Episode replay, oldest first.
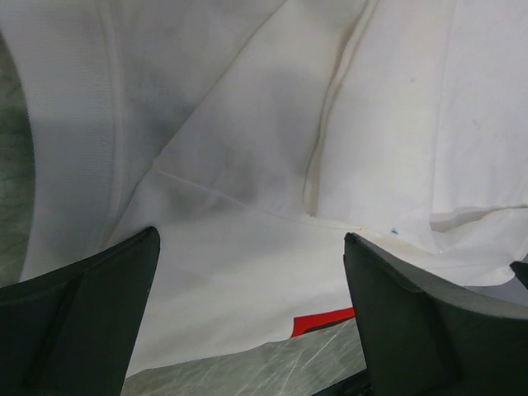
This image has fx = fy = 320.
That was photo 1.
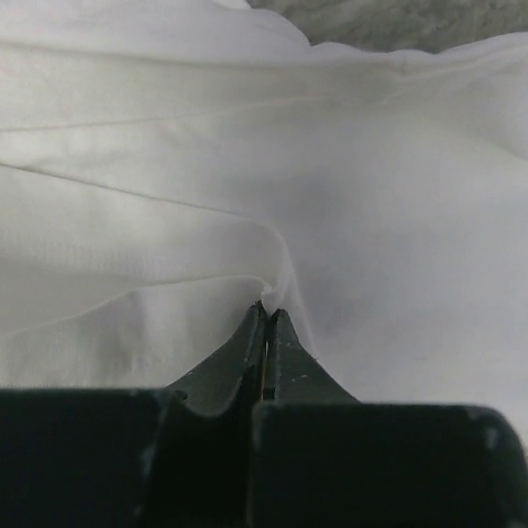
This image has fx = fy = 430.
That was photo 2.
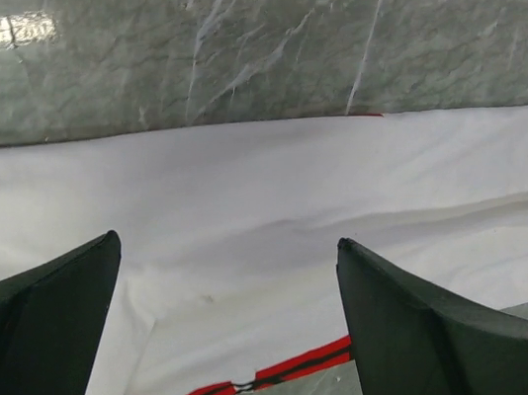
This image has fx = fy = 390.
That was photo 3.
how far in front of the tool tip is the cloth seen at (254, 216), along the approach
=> 77 mm
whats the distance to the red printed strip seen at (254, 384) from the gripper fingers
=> 216 mm
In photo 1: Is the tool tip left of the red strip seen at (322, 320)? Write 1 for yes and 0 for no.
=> 1
